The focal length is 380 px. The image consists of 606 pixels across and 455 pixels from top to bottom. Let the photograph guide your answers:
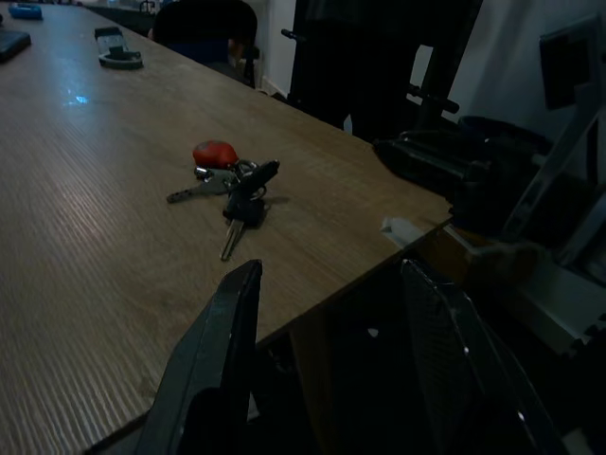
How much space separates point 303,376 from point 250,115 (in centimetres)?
40.3

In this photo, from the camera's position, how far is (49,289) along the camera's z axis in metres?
0.222

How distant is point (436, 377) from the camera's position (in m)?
0.083

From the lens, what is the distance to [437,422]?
79mm

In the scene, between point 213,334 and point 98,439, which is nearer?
point 213,334

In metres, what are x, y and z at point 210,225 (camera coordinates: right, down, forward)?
(-0.075, 0.002, 0.298)

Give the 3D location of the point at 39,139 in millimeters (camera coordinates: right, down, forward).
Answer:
(-268, -82, 374)

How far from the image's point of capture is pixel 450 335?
7.7 cm

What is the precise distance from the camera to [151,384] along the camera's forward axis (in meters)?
0.182

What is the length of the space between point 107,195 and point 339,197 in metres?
0.206

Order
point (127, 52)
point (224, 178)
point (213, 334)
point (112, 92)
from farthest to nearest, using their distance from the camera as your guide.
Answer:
point (127, 52) > point (112, 92) > point (224, 178) > point (213, 334)

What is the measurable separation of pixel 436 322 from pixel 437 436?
0.078 feet

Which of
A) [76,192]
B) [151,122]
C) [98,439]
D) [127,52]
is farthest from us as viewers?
[127,52]

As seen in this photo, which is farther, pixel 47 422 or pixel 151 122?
pixel 151 122

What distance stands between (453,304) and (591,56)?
0.183 metres

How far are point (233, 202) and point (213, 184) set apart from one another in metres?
0.043

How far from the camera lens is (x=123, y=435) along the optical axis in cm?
16.5

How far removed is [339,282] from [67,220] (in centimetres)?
20.6

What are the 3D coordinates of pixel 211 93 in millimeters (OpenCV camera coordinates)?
(-144, -199, 581)

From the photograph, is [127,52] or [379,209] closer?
[379,209]

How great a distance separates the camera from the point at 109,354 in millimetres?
193

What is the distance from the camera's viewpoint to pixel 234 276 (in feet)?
0.315

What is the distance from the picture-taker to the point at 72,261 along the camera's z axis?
243mm
